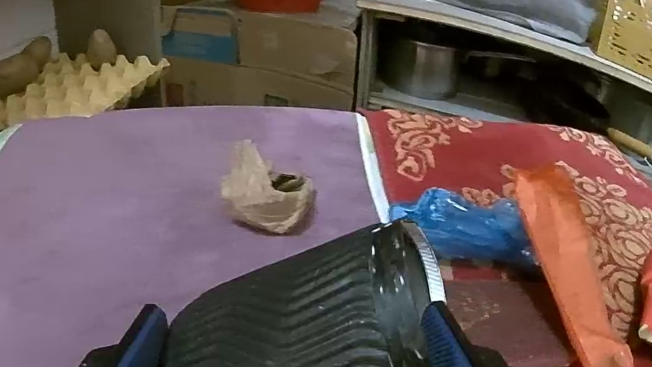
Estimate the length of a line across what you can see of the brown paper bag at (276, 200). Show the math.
Real size ≈ 5.3 cm
Endpoints: (230, 171), (304, 218)
Apparent size = √((304 − 230)² + (218 − 171)²) = 88 px
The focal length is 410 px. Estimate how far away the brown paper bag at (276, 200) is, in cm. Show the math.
Depth = focal length × real size ÷ apparent size = 410 × 5.3 ÷ 88 = 24.7 cm
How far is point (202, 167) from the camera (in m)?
0.301
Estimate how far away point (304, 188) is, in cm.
24.8
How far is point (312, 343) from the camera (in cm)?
8.8
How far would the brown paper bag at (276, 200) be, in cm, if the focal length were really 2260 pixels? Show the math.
Depth = focal length × real size ÷ apparent size = 2260 × 5.3 ÷ 88 = 136.1 cm
